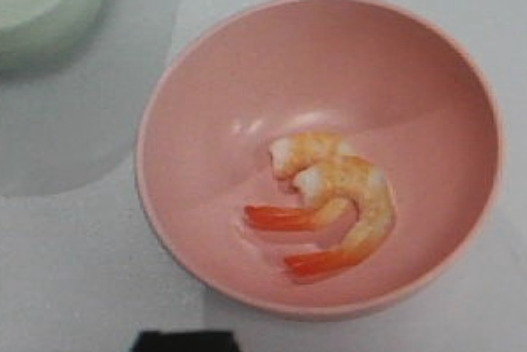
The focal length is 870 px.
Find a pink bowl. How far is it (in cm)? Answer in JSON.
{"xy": [356, 66], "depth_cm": 36.8}
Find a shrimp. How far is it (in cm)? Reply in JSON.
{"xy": [340, 179], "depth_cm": 35.5}
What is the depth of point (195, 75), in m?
0.343
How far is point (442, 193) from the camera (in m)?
0.349
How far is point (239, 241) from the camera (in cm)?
35.4
